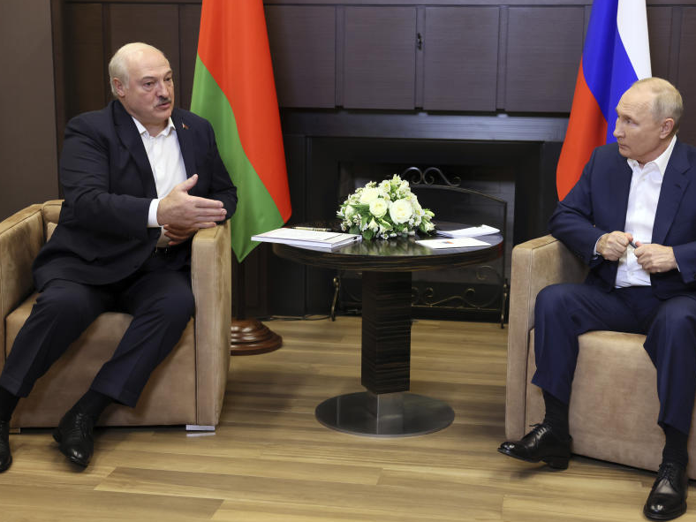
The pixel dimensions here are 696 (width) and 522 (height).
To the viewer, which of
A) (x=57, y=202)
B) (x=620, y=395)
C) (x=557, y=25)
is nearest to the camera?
(x=620, y=395)

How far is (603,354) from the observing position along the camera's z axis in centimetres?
258

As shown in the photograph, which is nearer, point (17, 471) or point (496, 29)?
point (17, 471)

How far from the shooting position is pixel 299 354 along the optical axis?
3.88 meters

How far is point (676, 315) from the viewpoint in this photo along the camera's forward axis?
2412 millimetres

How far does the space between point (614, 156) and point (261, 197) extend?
5.29 feet

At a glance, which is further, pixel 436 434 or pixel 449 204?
pixel 449 204

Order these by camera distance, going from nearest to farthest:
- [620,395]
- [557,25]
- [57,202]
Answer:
[620,395] < [57,202] < [557,25]

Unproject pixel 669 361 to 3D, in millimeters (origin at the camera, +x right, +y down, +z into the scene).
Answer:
(898, 282, 2384)

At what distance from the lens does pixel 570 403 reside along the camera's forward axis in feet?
8.74

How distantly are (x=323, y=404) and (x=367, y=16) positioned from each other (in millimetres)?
1992

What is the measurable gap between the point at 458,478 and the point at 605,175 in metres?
1.10

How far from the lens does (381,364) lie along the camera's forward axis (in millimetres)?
2960

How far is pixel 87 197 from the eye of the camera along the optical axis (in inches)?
111

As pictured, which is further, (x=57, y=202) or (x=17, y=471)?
(x=57, y=202)

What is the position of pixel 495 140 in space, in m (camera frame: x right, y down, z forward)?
(0.73, -0.60, 4.24)

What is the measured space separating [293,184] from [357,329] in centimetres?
82

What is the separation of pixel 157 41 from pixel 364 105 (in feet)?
3.61

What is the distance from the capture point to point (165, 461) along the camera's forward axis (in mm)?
2684

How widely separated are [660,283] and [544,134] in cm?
168

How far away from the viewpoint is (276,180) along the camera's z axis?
3.87 meters

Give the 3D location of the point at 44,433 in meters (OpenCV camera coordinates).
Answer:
(-1.03, 0.58, 2.90)

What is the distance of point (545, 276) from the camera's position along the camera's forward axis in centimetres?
278
